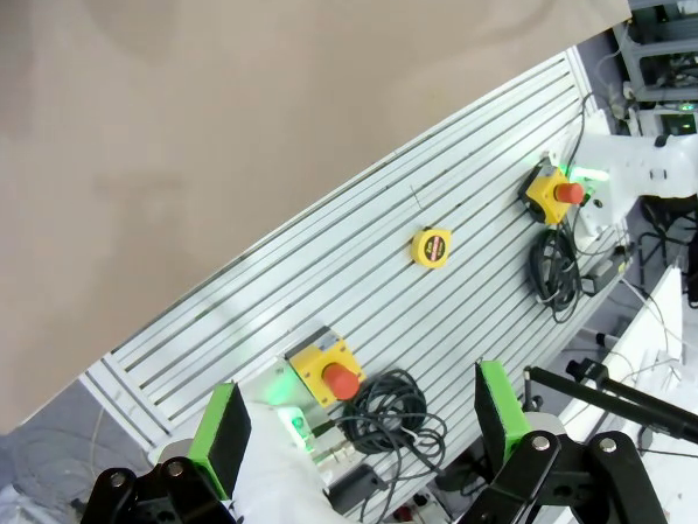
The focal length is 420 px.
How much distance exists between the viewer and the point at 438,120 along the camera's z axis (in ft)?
1.476

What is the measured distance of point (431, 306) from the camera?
2.189 feet

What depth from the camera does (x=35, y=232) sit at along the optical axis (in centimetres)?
29.4

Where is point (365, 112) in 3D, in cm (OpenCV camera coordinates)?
(1.7, -15.1, 41.1)

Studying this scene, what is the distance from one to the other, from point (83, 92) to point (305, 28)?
215mm

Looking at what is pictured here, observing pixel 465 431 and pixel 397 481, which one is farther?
pixel 465 431

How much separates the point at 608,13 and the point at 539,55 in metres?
0.274

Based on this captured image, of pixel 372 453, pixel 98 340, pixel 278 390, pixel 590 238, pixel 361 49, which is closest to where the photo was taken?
pixel 98 340

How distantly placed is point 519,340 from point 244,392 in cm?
53.3

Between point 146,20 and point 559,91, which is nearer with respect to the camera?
point 146,20

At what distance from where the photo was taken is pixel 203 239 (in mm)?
364

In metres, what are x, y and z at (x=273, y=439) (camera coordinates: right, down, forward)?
(-0.092, 0.215, 0.479)

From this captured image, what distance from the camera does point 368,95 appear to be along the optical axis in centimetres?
40.8

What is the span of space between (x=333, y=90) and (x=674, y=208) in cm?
275.2

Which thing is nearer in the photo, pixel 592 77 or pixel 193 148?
pixel 193 148

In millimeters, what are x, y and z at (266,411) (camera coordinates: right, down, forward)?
(-110, 199, 535)

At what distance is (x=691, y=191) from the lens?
546 millimetres

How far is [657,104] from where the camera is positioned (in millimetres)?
1970

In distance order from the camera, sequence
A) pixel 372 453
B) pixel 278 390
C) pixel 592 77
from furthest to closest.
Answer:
pixel 592 77, pixel 372 453, pixel 278 390

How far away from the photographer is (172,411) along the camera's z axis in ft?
1.675

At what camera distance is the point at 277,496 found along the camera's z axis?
0.381m

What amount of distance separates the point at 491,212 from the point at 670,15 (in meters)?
2.400

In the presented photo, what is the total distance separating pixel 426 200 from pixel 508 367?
1.279 ft
